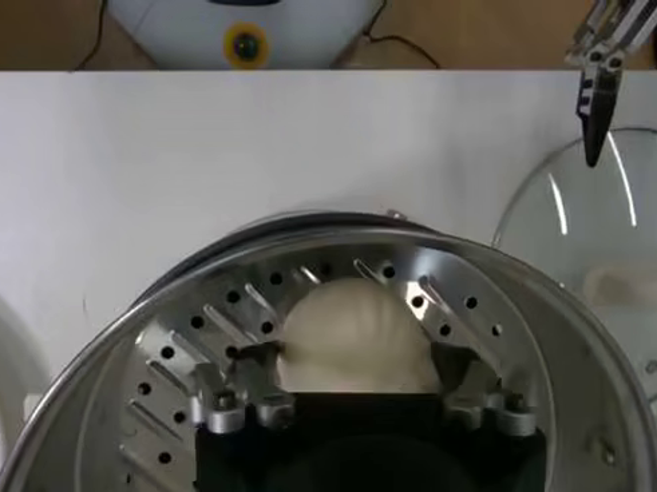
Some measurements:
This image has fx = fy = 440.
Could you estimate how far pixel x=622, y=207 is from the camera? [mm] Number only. 419
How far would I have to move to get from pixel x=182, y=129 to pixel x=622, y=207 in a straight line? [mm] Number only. 414
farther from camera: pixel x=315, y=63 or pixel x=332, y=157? pixel x=315, y=63
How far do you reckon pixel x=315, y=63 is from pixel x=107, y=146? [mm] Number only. 605
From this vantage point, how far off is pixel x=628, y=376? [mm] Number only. 191
